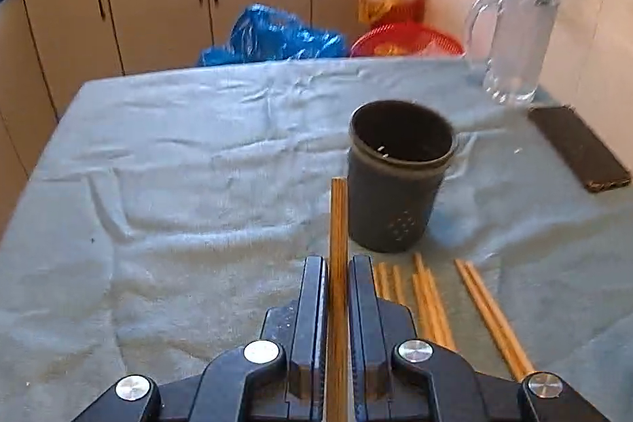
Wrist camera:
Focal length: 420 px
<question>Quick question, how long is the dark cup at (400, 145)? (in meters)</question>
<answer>Around 0.123 m, longest side.</answer>
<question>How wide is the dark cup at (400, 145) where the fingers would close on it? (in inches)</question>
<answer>Somewhere near 2.7 in.</answer>
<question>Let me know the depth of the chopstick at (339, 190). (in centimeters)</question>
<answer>The depth is 14.2 cm.</answer>
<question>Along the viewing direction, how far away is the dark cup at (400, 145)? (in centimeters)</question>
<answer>Its depth is about 34.3 cm.</answer>
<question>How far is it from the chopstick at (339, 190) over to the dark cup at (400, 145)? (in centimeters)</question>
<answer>I'd say 20.8 cm.</answer>
